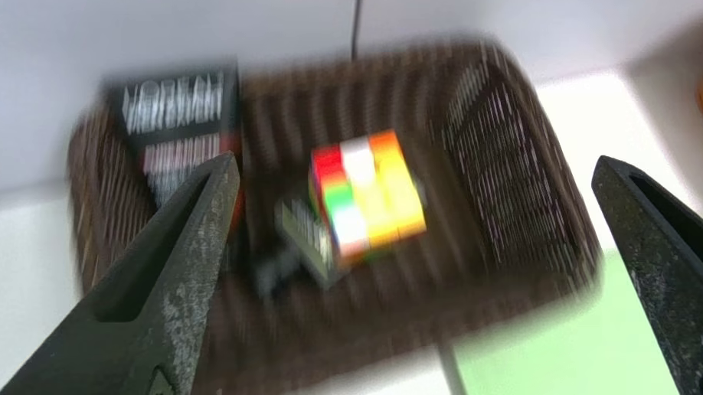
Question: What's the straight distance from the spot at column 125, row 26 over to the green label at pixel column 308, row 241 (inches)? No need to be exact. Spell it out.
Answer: Seven inches.

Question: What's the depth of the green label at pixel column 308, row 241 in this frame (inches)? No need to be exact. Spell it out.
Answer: Thirteen inches.

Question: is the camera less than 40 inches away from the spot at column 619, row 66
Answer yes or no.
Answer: Yes.

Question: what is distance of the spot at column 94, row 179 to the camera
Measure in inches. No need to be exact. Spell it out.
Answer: Twelve inches.

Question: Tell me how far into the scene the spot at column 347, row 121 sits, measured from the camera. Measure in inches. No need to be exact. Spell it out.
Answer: Fifteen inches.

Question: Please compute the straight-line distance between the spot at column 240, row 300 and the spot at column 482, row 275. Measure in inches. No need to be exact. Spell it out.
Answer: Seven inches.

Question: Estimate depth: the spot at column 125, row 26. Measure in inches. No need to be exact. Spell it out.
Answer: Eleven inches.

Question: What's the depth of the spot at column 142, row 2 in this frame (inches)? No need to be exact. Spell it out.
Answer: Ten inches.

